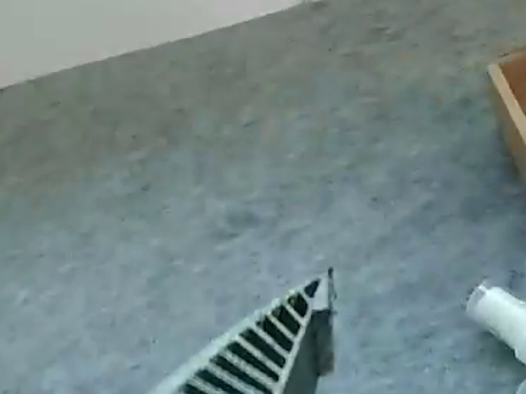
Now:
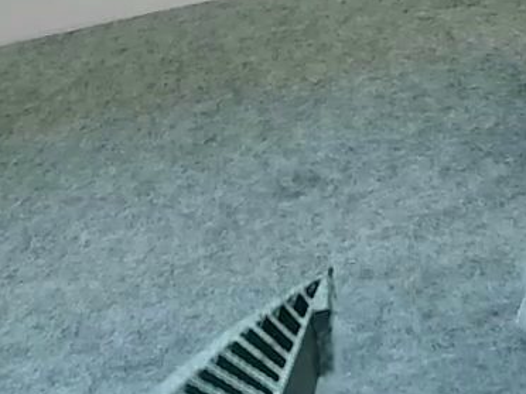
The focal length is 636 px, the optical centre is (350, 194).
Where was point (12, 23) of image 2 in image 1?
out of view
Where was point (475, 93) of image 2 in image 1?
[400, 124]
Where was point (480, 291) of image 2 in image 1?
[412, 316]
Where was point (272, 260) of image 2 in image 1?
[212, 303]
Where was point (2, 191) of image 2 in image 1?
out of view
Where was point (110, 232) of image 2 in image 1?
[48, 289]
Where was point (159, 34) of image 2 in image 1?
[90, 86]
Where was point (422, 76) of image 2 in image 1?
[349, 111]
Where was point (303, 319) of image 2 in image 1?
on the gripper
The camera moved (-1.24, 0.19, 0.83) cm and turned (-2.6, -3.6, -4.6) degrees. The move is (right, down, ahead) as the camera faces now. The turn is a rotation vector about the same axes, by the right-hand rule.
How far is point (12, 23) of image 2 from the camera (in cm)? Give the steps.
Match in image 1: out of view, so can't triangulate
Estimated depth ≈ 48.9 cm
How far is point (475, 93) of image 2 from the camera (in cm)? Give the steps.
Match in image 1: (400, 124)
Lens distortion: small
With the camera's turn undone = (400, 124) rotated by (2.6, 3.6, 4.6) degrees = (448, 100)
Shift in x = 448 − 475 = -27 px
Pixels from centre = 448 − 350 = 98 px
Depth = (focal length × move right − pixels from centre × move ahead) / shift = (636 × (-1.24) − 98 × 0.83) / (-27) = (-788.64 − 81.34) / (-27) = -869.98 / (-27) = 32.2 cm
